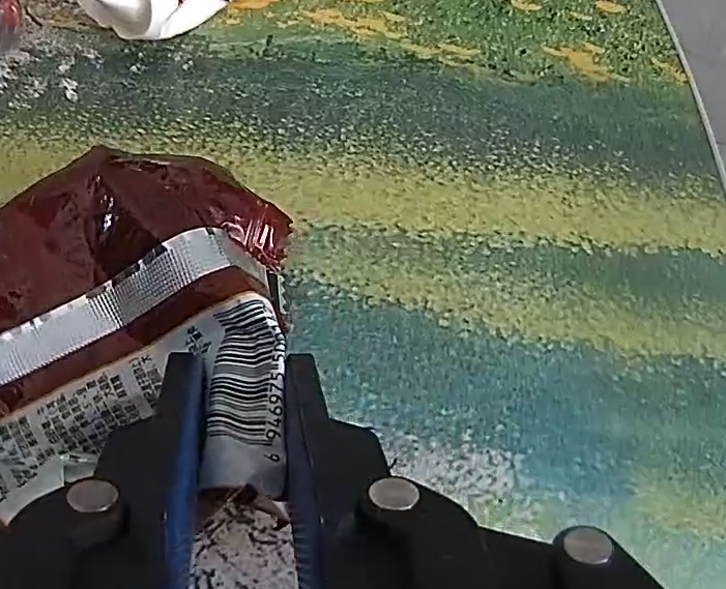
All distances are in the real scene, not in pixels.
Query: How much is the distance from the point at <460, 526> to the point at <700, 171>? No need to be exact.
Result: About 15 cm
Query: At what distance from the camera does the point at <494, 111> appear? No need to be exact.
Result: About 19 cm
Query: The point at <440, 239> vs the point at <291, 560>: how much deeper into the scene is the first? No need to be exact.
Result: About 4 cm
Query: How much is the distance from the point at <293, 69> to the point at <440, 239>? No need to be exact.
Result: About 8 cm
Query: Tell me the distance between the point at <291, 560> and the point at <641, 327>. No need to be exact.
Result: About 10 cm
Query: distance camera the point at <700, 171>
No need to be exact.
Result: About 18 cm
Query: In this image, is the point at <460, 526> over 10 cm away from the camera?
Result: No
